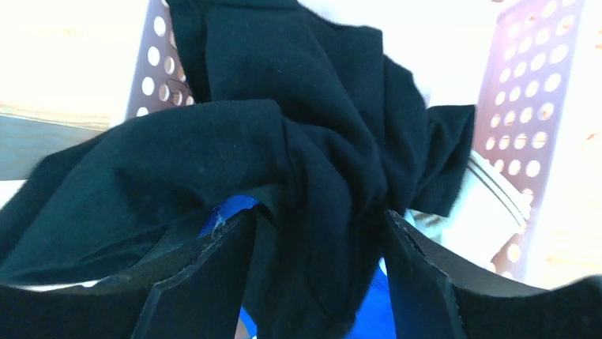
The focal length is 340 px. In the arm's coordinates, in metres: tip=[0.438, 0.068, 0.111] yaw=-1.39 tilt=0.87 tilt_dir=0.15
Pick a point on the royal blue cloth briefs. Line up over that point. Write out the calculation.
Royal blue cloth briefs: at (371, 330)
Where the gripper would land: (318, 219)
Offset right in the image ≈ 0.028 m
Offset up in the image ≈ -0.060 m
Image right, in the arm's axes = (cos(yaw), sin(yaw)) = (cos(-1.39), sin(-1.39)) = (0.180, -0.984)
Image up, in the arm's axes = (-sin(yaw), cos(yaw)) = (0.984, 0.180)
Move = offset right · image right + offset up · image up = 0.028 · (0.180, -0.984) + (-0.060) · (0.984, 0.180) = (-0.054, -0.038) m
Target = tip + move = (0.438, 0.068) + (-0.054, -0.038) = (0.384, 0.030) m
Distance to move = √((-0.054)² + (-0.038)²) = 0.066 m
Lined up already (within 0.02 m)? 0.066 ≥ 0.02, so no
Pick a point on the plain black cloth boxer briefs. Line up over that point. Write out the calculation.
Plain black cloth boxer briefs: at (316, 168)
Where the gripper would land: (318, 219)
Offset right in the image ≈ 0.000 m
Offset up in the image ≈ 0.021 m
Image right, in the arm's axes = (cos(yaw), sin(yaw)) = (cos(-1.39), sin(-1.39)) = (0.180, -0.984)
Image up, in the arm's axes = (-sin(yaw), cos(yaw)) = (0.984, 0.180)
Move = offset right · image right + offset up · image up = 0.000 · (0.180, -0.984) + 0.021 · (0.984, 0.180) = (0.021, 0.004) m
Target = tip + move = (0.438, 0.068) + (0.021, 0.004) = (0.459, 0.072) m
Distance to move = √(0.021² + 0.004²) = 0.021 m
Lined up already (within 0.02 m)? 0.021 ≥ 0.02, so no
